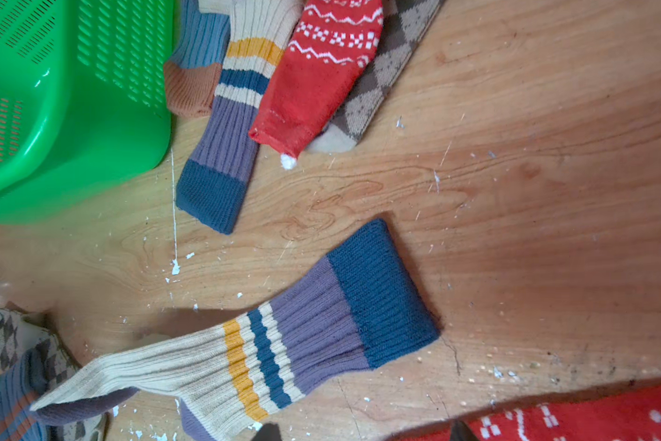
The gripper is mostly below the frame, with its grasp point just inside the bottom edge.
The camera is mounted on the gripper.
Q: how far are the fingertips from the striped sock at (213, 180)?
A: roughly 238 millimeters
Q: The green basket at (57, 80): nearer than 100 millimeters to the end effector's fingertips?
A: no
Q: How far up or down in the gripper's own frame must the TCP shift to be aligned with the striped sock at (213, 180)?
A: The gripper should go 27 millimeters up.
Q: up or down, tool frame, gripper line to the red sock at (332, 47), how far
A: 113 millimeters up in the tool frame.
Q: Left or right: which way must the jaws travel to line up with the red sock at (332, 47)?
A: Left, no doubt.
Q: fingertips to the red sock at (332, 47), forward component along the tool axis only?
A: Around 184 millimeters forward.
